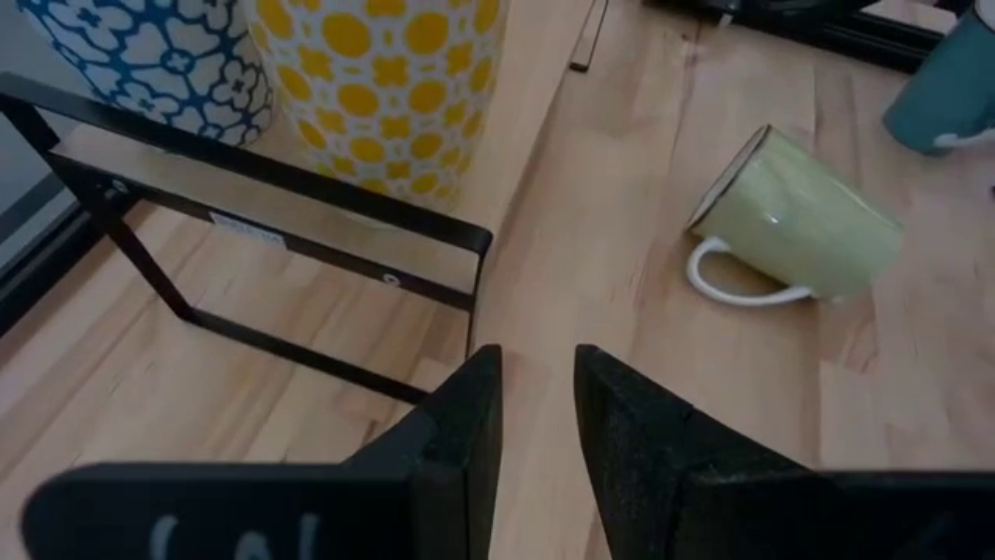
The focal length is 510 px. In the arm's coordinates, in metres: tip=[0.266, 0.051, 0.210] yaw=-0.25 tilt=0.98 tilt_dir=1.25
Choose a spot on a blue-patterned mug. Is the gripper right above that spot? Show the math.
Blue-patterned mug: at (164, 55)
Spot straight below the gripper: (481, 545)
Offset right in the image ≈ -0.127 m
Offset up in the image ≈ 0.119 m
Image right, in the arm's axes = (cos(yaw), sin(yaw)) = (cos(-0.25), sin(-0.25)) = (0.969, -0.247)
Image up, in the arm's axes = (-sin(yaw), cos(yaw)) = (0.247, 0.969)
Move = offset right * image right + offset up * image up = -0.127 * (0.969, -0.247) + 0.119 * (0.247, 0.969) = (-0.094, 0.147) m
New position = tip + move = (0.266, 0.051) + (-0.094, 0.147) = (0.172, 0.198) m
Length of the move = sqrt((-0.094)^2 + 0.147^2) = 0.174 m
Lined up (within 0.02 m)? 0.174 >= 0.02, so no
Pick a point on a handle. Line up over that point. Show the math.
Handle: at (712, 246)
Spot straight below the gripper: (481, 545)
Offset right in the image ≈ 0.169 m
Offset up in the image ≈ 0.201 m
Image right, in the arm's axes = (cos(yaw), sin(yaw)) = (cos(-0.25), sin(-0.25)) = (0.969, -0.247)
Image up, in the arm's axes = (-sin(yaw), cos(yaw)) = (0.247, 0.969)
Move = offset right * image right + offset up * image up = 0.169 * (0.969, -0.247) + 0.201 * (0.247, 0.969) = (0.213, 0.153) m
New position = tip + move = (0.266, 0.051) + (0.213, 0.153) = (0.479, 0.204) m
Length of the move = sqrt(0.213^2 + 0.153^2) = 0.262 m
Lined up to begin with (within 0.02 m)? 0.262 >= 0.02, so no
